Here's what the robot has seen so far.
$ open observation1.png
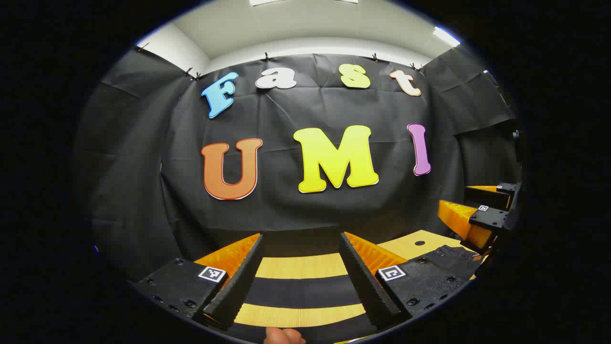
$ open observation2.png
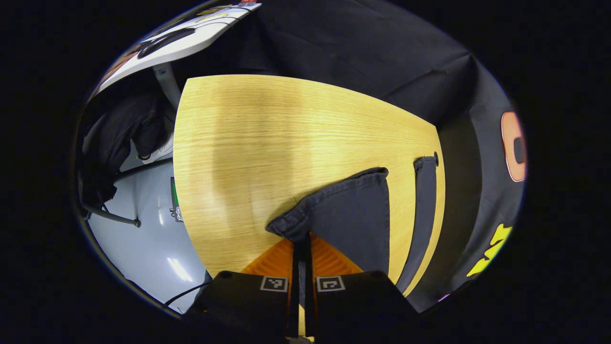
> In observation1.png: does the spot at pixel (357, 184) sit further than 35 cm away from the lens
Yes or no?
Yes
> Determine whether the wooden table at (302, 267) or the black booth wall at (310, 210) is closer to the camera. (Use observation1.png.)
Closer: the wooden table
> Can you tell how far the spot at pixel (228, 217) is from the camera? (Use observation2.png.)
Close to 11.6 cm.
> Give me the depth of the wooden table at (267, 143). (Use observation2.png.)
Its depth is about 13.6 cm.
